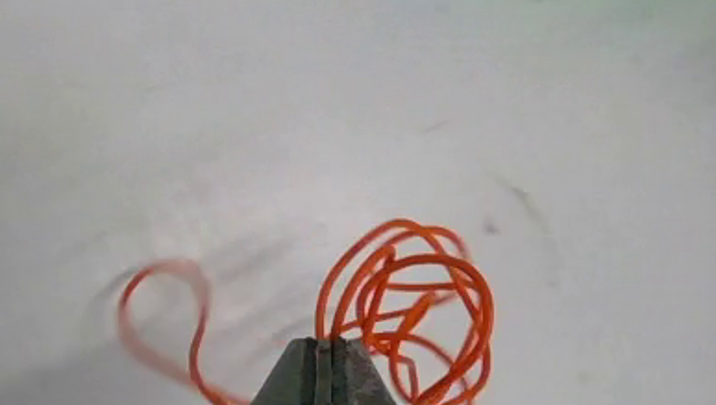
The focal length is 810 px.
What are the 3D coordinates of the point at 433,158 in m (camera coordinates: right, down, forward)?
(0.023, -0.013, 0.250)

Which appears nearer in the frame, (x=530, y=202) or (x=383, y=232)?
(x=383, y=232)

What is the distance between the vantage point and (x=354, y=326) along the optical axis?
23.3 centimetres

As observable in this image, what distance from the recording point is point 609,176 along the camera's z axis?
10.82 inches

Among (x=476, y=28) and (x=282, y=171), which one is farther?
(x=476, y=28)

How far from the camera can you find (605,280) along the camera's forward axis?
0.27 meters

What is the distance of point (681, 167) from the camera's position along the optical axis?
0.943 ft

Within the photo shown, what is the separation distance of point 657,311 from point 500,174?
77 mm

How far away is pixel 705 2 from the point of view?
0.981 ft

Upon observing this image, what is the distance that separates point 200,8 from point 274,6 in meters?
0.02

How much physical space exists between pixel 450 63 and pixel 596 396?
4.69 inches

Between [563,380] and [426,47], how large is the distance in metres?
0.12

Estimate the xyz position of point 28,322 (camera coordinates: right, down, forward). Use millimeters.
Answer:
(-84, 31, 202)

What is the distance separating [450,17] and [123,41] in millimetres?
101

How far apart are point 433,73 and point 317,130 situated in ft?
0.14

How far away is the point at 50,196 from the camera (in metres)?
0.21

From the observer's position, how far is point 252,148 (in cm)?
22.9

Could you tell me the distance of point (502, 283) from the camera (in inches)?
10.04

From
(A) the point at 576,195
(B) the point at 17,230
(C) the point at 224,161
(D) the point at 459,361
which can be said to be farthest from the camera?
(A) the point at 576,195

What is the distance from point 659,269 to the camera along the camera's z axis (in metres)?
0.28

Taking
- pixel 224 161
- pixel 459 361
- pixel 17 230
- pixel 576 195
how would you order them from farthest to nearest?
pixel 576 195 → pixel 459 361 → pixel 224 161 → pixel 17 230

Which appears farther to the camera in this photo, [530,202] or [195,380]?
[530,202]

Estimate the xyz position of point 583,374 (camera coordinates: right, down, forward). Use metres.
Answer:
(0.074, 0.057, 0.263)
